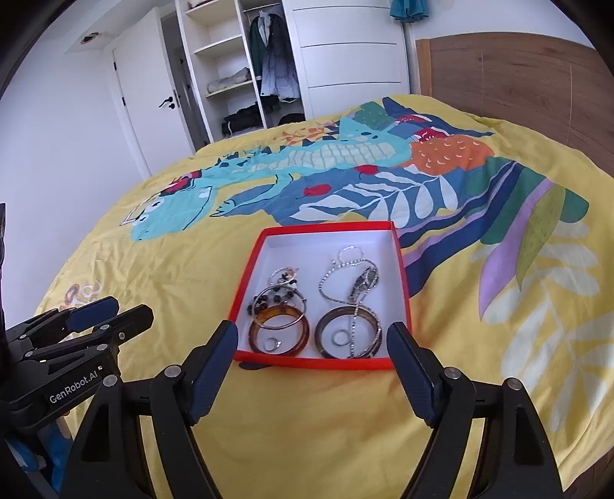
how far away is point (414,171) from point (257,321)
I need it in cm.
46.5
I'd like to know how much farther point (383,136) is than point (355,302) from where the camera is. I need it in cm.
40.9
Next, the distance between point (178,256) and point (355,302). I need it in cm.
36.4
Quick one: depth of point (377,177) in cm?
50.2
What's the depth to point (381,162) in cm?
55.8
